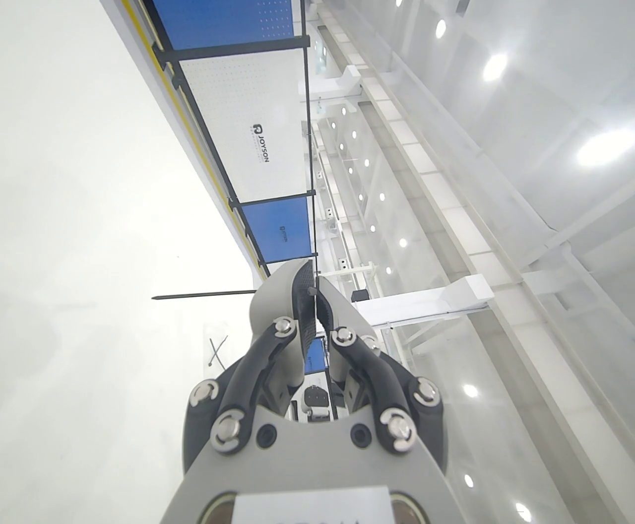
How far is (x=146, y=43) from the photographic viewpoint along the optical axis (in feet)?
4.48

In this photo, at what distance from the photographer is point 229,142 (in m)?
2.12

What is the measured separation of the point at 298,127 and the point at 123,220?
2292mm

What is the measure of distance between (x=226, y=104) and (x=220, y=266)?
205.1 centimetres

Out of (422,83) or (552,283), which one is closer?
(552,283)

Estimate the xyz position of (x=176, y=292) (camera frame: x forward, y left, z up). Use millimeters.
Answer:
(319, 195, -23)

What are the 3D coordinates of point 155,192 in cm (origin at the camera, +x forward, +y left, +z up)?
(29.9, 21.2, 11.3)

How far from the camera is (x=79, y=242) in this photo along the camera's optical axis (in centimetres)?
18.4

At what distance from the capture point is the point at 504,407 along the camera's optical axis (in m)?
2.59

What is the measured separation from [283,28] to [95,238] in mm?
2221

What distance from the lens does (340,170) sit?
6092 millimetres

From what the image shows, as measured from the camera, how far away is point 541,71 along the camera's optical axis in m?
2.03

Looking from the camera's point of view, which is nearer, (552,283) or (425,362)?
(552,283)

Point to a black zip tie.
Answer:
[203,294]

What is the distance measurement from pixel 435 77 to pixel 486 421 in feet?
16.36

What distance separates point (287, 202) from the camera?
2.88 metres

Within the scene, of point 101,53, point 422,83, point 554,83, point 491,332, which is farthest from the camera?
point 422,83

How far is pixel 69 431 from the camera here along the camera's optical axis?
0.15 meters
